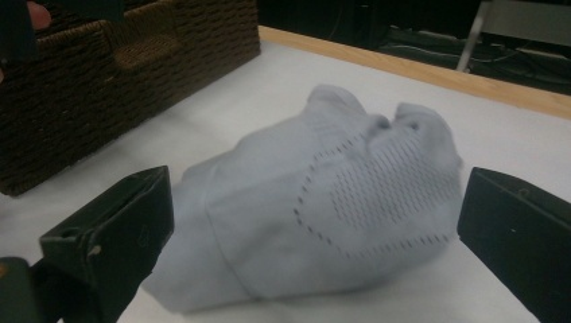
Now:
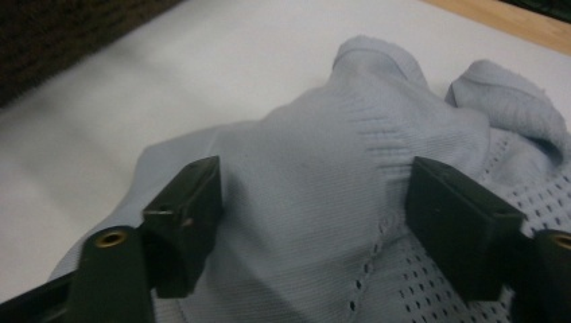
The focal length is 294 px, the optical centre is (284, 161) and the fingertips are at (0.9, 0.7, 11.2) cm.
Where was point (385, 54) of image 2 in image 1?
[334, 92]
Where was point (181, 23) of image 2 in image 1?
[211, 95]
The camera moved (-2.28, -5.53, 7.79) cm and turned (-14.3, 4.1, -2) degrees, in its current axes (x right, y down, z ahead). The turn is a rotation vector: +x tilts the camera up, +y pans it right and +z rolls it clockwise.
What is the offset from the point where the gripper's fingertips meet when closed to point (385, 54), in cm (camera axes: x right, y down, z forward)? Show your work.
Match in image 1: (334, 92)
Lens distortion: small
Without the rotation = (334, 92) rotated by (14.3, -4.1, 2) degrees = (320, 11)
Parallax in x = 320 - 385 = -65 px
Pixels from centre = 320 - 284 = 36 px
Depth = (focal length * move right - pixels from centre * move ahead) / parallax = (294 * (-2.28) - 36 * 7.79) / (-65) = (-670.32 - 280.44) / (-65) = -950.76 / (-65) = 14.6 cm
Right of the camera = (x - centre x) * depth / focal length = (385 - 284) * 14.6 / 294 = 5.0 cm
Down from the camera = (y - centre y) * depth / focal length = (54 - 161) * 14.6 / 294 = -5.3 cm
From the fingertips = (right, down, depth) - fingertips = (5.0, -5.3, 14.6) - (0.9, 0.7, 11.2) = (4.1, -6.0, 3.4) cm
Between the fingers? no
